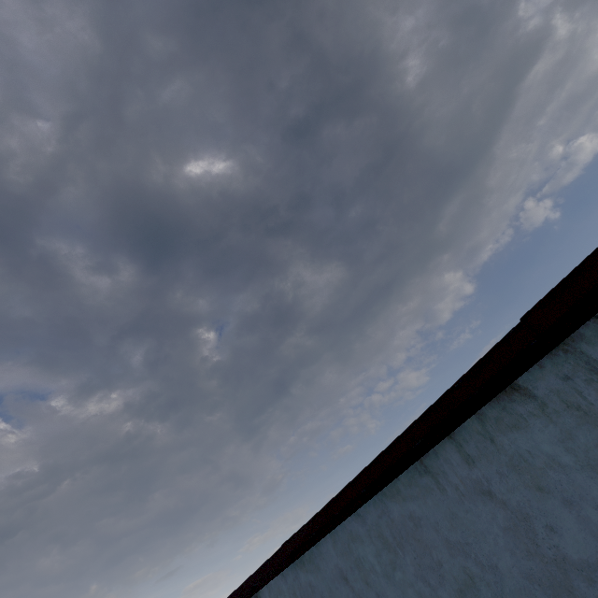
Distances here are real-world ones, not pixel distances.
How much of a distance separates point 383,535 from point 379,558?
0.28 meters

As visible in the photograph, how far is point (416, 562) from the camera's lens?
2.99 m

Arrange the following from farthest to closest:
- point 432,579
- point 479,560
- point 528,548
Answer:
point 432,579 > point 479,560 > point 528,548

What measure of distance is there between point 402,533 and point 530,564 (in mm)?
1202

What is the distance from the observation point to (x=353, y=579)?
3.66 metres

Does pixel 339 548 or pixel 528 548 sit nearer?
pixel 528 548

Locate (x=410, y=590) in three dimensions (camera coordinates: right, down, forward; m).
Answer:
(1.13, 2.95, 3.03)

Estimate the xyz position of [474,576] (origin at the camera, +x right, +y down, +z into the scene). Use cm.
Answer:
(149, 237, 255)

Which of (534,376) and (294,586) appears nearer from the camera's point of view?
(534,376)

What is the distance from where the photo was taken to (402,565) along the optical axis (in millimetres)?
3121

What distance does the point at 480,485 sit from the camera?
2.54 metres

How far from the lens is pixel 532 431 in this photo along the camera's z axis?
7.43 feet

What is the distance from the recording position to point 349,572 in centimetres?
371

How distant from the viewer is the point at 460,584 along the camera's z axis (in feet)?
8.67

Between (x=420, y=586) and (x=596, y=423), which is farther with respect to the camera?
(x=420, y=586)

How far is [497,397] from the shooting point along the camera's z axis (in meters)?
2.46

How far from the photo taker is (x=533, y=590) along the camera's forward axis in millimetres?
2219

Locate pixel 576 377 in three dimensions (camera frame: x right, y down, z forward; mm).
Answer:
(1923, 540, 2068)

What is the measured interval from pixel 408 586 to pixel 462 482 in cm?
139

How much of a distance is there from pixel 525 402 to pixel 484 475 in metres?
0.74

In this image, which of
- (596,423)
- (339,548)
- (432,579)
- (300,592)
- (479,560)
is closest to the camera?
(596,423)

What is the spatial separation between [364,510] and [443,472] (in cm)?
130

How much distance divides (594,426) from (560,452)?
301mm
